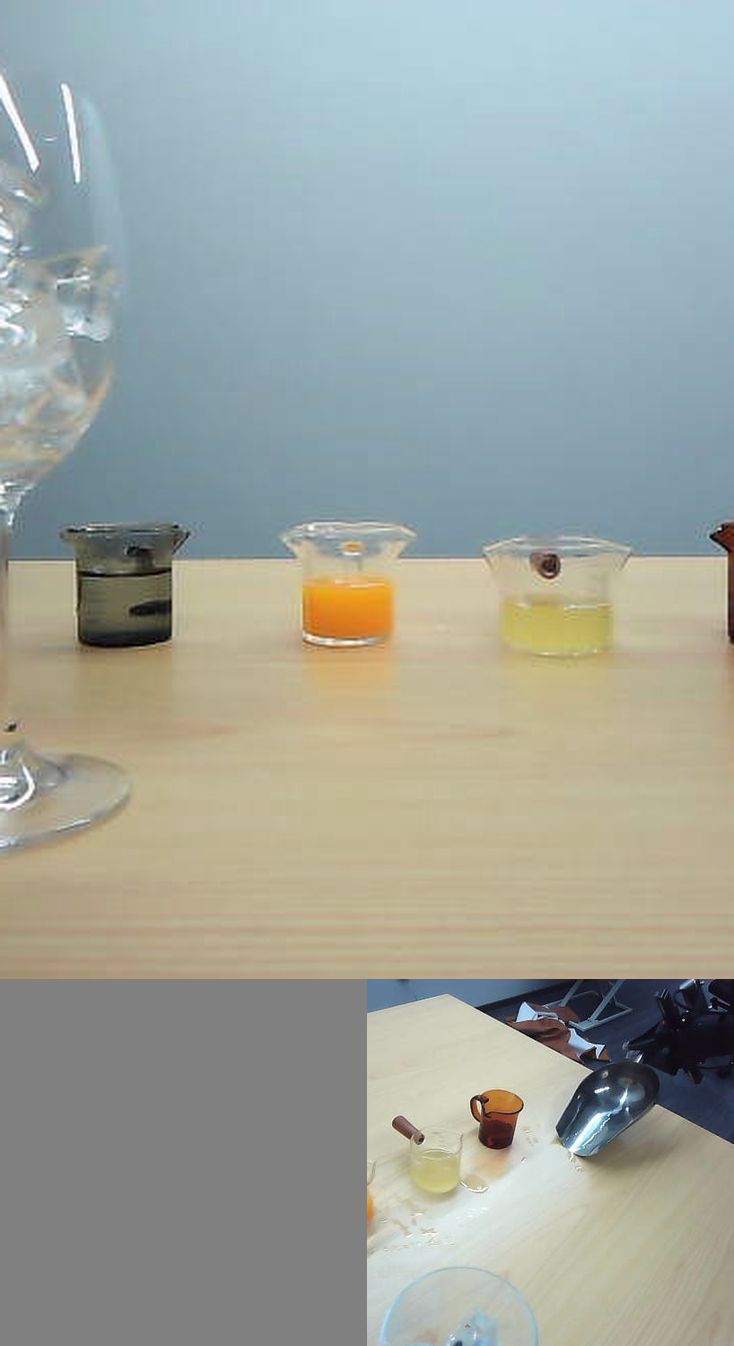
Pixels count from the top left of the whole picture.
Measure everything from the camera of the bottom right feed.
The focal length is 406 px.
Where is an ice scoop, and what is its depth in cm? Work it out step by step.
Pixel: (608, 1107)
Opposite edges: (559, 1139), (650, 1068)
Size in the image = √((650 − 559)² + (1139 − 1068)²) = 115 px
True size ≈ 17.2 cm
Distance = focal length × true size ÷ size in the image = 406 × 17.2 ÷ 115 = 60.7 cm
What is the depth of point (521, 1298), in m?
0.408
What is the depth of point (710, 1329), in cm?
41.7
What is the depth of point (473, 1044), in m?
0.781
